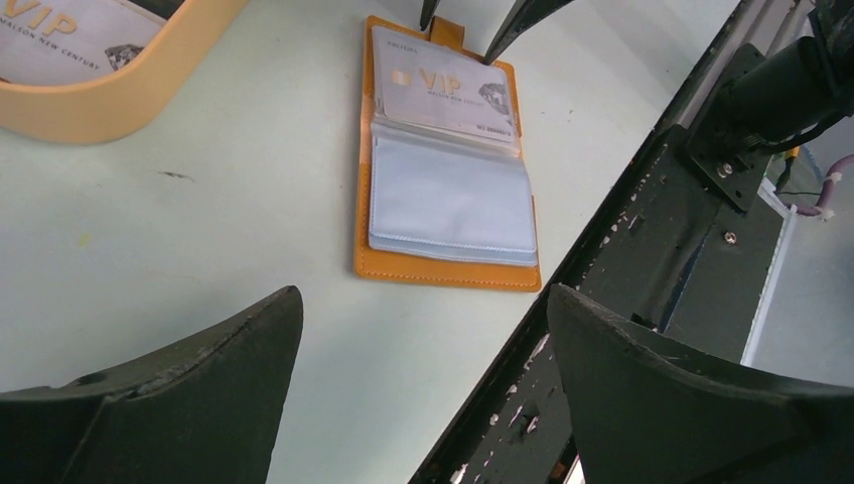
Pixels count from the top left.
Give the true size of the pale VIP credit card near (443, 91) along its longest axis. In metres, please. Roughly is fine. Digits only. 0.09
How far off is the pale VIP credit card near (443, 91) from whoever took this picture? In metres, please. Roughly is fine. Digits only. 0.25
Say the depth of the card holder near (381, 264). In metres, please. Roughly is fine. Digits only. 0.21
